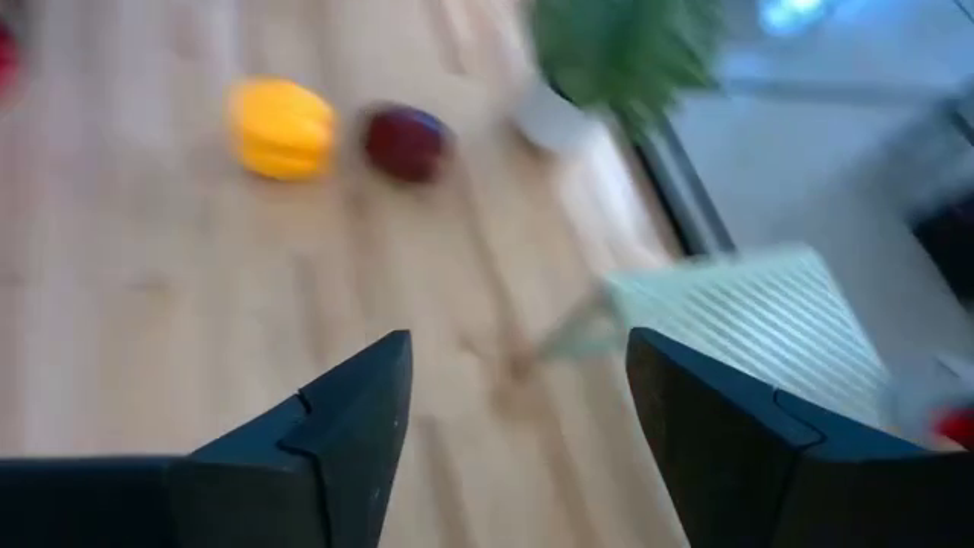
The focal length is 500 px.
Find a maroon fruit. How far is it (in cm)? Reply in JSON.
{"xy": [407, 136], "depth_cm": 43.7}
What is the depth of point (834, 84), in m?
2.647
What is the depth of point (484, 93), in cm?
56.7
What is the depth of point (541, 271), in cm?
48.4
